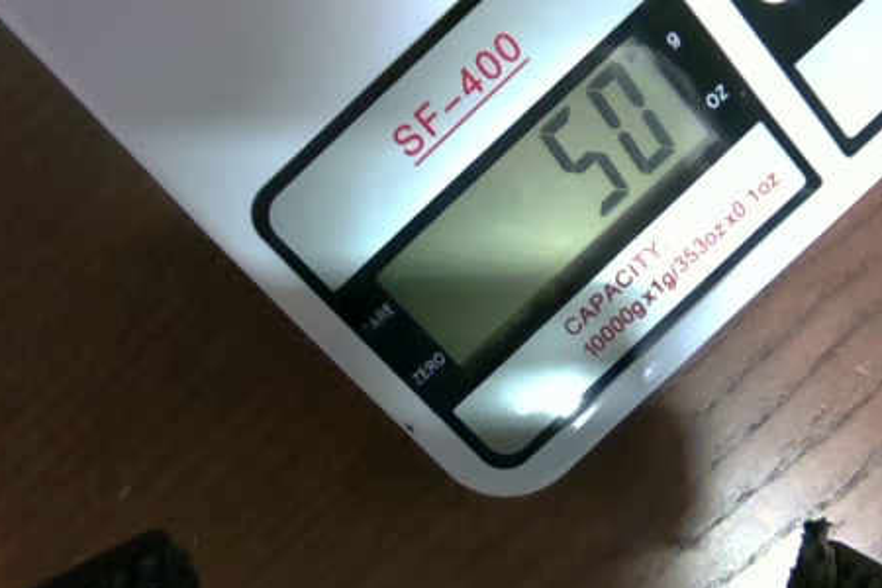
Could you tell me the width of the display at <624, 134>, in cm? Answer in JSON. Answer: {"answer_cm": 2.1}
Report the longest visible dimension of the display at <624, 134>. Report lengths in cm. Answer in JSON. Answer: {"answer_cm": 5.1}
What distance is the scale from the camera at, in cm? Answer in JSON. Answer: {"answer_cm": 9.4}
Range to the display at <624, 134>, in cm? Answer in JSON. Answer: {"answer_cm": 9.5}
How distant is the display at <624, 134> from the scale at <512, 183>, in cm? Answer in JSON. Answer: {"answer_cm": 1.8}
